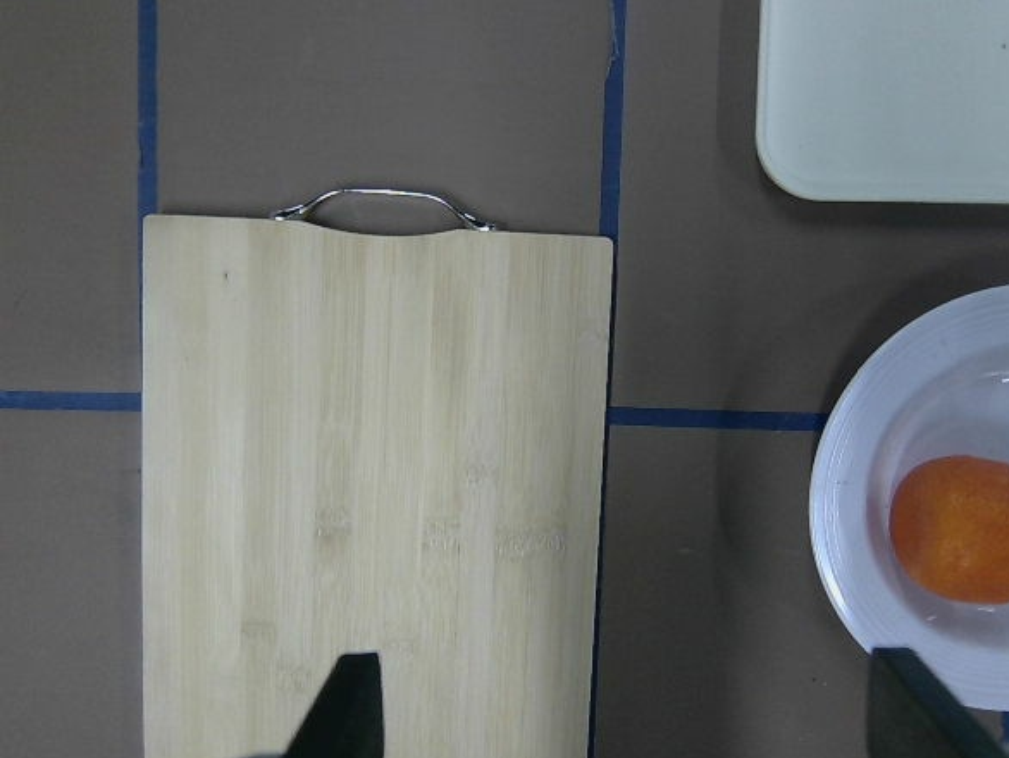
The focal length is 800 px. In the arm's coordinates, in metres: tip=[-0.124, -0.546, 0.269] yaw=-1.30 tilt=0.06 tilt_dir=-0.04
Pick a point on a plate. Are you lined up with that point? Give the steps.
Plate: pixel (992, 376)
Spot straight below the gripper: (574, 468)
Offset right in the image ≈ 0.219 m
Offset up in the image ≈ 0.044 m
Image right, in the arm's axes = (cos(yaw), sin(yaw)) = (cos(-1.30), sin(-1.30)) = (0.267, -0.964)
Image up, in the arm's axes = (-sin(yaw), cos(yaw)) = (0.964, 0.267)
Move = offset right × image right + offset up × image up = 0.219 × (0.267, -0.964) + 0.044 × (0.964, 0.267) = (0.101, -0.199) m
Goal = tip + move = (-0.124, -0.546) + (0.101, -0.199) = (-0.023, -0.745) m
Distance to move = √(0.101² + (-0.199)²) = 0.223 m
Lined up (within 0.02 m)? 0.223 ≥ 0.02, so no
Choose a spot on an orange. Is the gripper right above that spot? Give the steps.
Orange: pixel (973, 521)
Spot straight below the gripper: (574, 468)
Offset right in the image ≈ 0.184 m
Offset up in the image ≈ -0.021 m
Image right, in the arm's axes = (cos(yaw), sin(yaw)) = (cos(-1.30), sin(-1.30)) = (0.267, -0.964)
Image up, in the arm's axes = (-sin(yaw), cos(yaw)) = (0.964, 0.267)
Move = offset right × image right + offset up × image up = 0.184 × (0.267, -0.964) + (-0.021) × (0.964, 0.267) = (0.029, -0.183) m
Goal = tip + move = (-0.124, -0.546) + (0.029, -0.183) = (-0.095, -0.729) m
Distance to move = √(0.029² + (-0.183)²) = 0.185 m
Lined up (within 0.02 m)? 0.185 ≥ 0.02, so no
